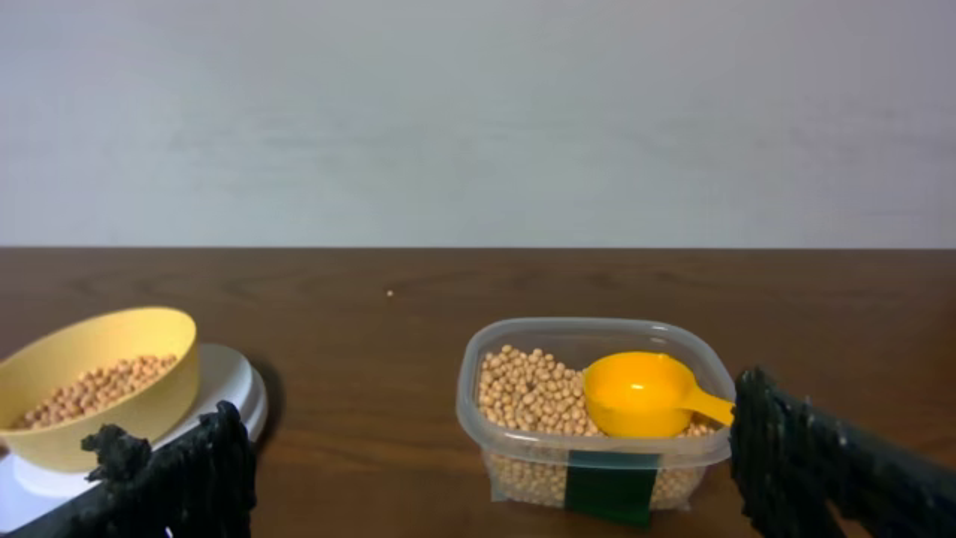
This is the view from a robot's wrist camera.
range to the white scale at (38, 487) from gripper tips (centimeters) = 32.0
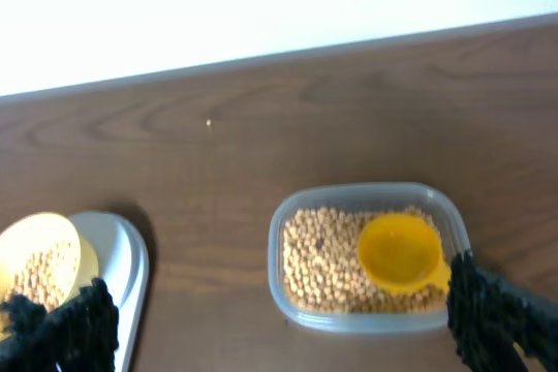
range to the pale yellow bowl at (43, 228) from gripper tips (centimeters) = 34.7
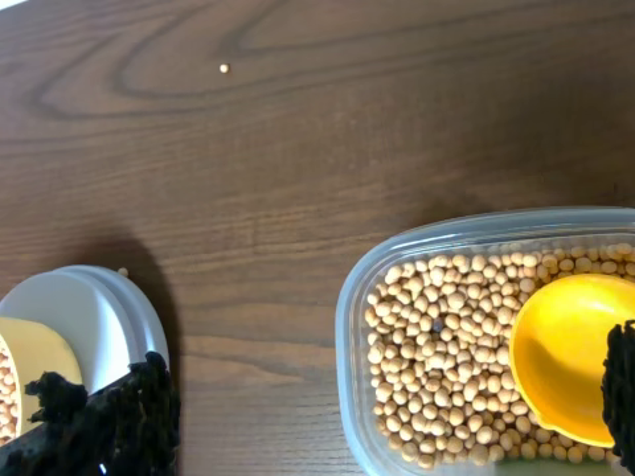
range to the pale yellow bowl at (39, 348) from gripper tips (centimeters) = 24.9
